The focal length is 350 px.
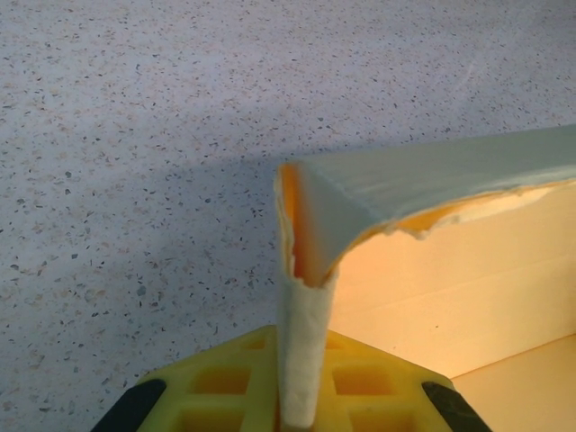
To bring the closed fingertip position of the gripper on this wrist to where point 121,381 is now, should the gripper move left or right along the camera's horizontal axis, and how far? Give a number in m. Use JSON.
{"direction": "left", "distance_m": 0.074}

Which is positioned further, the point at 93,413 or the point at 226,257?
the point at 226,257

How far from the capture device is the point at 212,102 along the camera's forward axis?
0.821ft

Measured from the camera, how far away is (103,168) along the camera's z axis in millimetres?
205

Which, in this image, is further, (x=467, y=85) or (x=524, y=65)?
(x=524, y=65)

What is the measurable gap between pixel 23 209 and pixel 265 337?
171 millimetres

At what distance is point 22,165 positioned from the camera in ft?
0.644

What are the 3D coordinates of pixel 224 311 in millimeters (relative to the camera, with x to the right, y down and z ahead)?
(-32, 48, 176)

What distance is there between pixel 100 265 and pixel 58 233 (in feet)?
0.096

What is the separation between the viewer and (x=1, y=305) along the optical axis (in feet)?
0.519

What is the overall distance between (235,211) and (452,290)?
12.2 centimetres

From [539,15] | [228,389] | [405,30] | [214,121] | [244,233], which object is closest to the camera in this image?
[228,389]

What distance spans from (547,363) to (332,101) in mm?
214

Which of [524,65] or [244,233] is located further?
[524,65]

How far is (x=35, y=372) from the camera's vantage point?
14.8cm

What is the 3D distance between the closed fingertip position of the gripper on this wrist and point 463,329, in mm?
99

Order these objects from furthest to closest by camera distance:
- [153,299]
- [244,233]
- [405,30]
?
[405,30]
[244,233]
[153,299]

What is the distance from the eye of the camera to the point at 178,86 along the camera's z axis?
0.252 m

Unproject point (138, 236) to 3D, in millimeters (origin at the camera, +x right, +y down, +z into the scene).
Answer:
(-80, 11, 188)

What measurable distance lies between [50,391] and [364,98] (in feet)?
0.896

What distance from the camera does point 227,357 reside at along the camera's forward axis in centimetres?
7.1

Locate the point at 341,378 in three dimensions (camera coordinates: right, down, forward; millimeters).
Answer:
(11, 32, 69)

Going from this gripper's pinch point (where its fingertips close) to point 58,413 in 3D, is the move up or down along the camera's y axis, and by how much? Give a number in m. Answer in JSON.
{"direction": "down", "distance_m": 0.047}

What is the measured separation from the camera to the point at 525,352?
16.9 centimetres

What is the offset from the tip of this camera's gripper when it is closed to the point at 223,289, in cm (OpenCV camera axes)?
(-3.5, 0.4, 8.9)

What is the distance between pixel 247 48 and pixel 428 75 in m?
0.168

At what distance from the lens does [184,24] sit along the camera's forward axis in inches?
11.47
